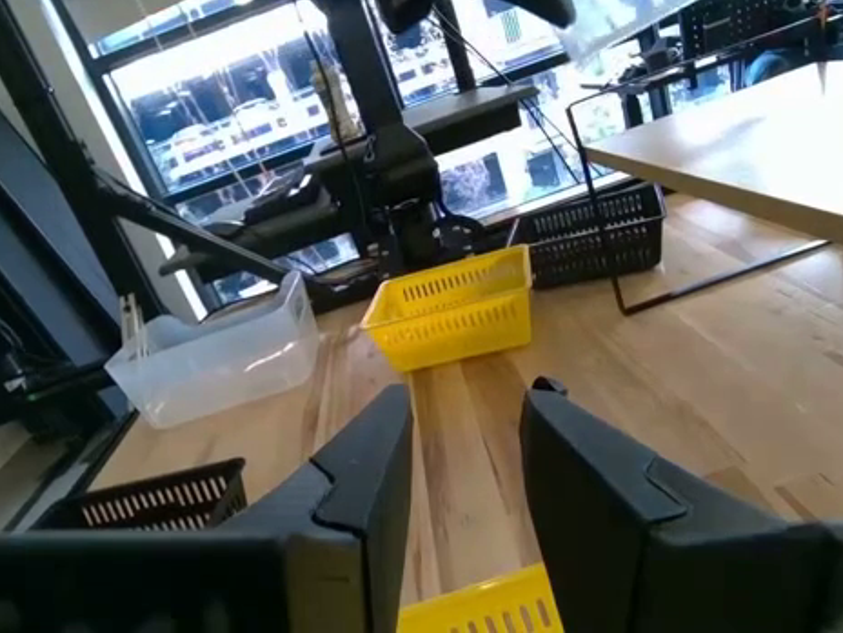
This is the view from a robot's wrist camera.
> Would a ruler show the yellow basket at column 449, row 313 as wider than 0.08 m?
yes
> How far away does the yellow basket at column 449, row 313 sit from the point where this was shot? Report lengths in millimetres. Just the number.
503
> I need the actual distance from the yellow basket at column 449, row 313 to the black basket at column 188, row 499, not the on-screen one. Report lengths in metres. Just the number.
0.245
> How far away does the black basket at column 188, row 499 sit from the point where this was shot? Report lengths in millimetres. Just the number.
386
